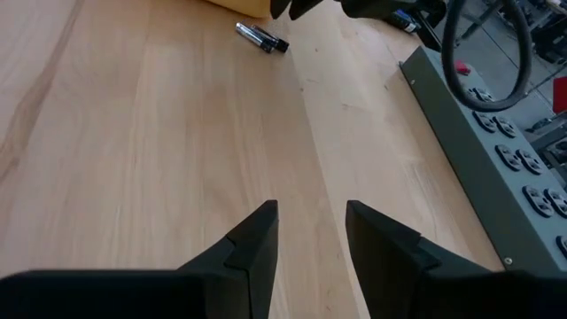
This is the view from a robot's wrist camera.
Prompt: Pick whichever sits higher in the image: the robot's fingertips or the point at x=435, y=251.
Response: the robot's fingertips

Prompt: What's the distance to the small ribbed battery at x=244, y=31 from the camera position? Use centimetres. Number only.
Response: 29.0

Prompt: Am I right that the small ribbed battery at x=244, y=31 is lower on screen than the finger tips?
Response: no

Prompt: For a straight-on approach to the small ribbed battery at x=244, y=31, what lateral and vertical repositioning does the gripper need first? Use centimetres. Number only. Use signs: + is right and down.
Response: -5.2, -7.7

